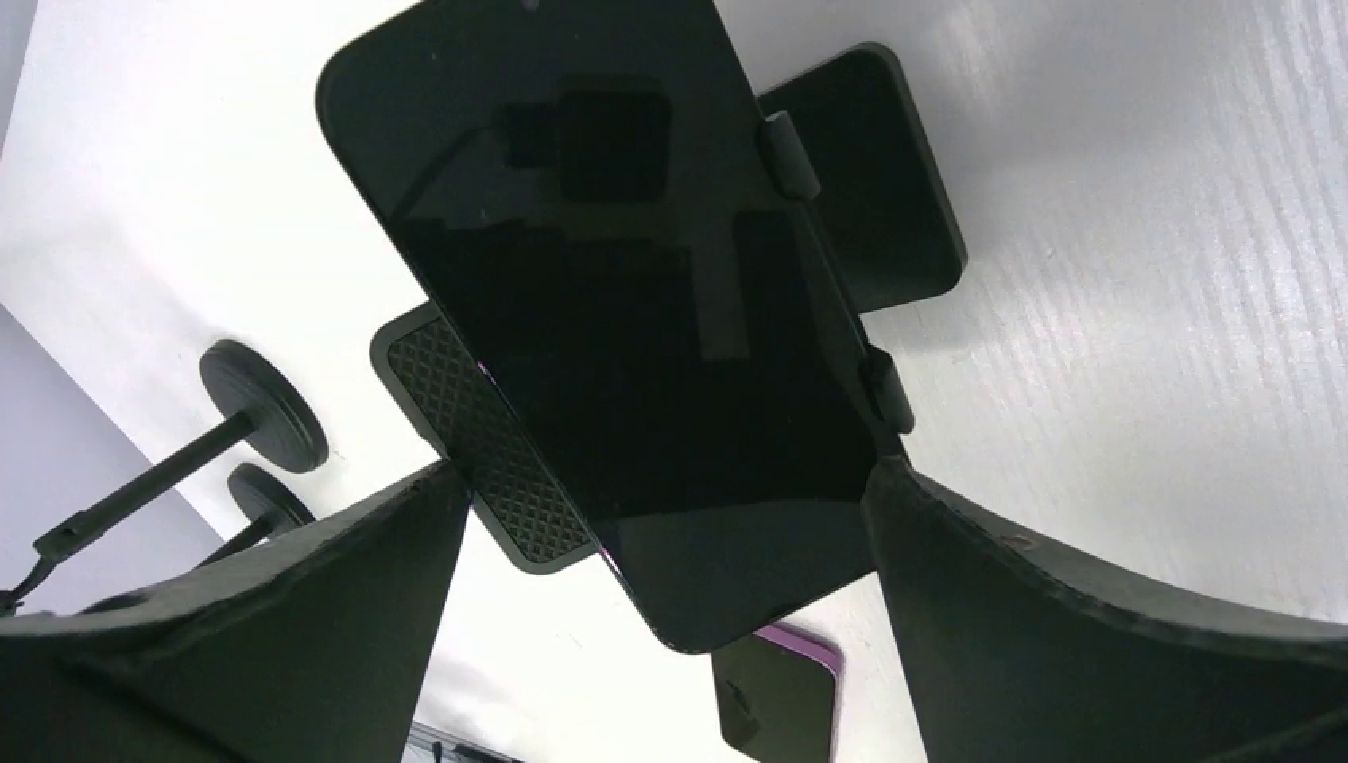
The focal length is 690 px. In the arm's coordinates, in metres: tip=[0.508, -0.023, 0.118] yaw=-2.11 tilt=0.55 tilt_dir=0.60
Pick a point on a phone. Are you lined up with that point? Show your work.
Phone: pixel (779, 671)
Going straight down, the gripper lands at: (668, 469)
Error right in the image ≈ 0.008 m
Error up in the image ≈ -0.219 m
Image right, in the arm's axes = (cos(yaw), sin(yaw)) = (cos(-2.11), sin(-2.11)) = (-0.513, -0.858)
Image up, in the arm's axes = (-sin(yaw), cos(yaw)) = (0.858, -0.513)
Move = error right * image right + error up * image up = 0.008 * (-0.513, -0.858) + (-0.219) * (0.858, -0.513) = (-0.192, 0.105) m
New position = tip + move = (0.508, -0.023) + (-0.192, 0.105) = (0.316, 0.082) m
Length of the move = sqrt((-0.192)^2 + 0.105^2) = 0.219 m
Lined up (within 0.02 m)? 0.219 >= 0.02, so no
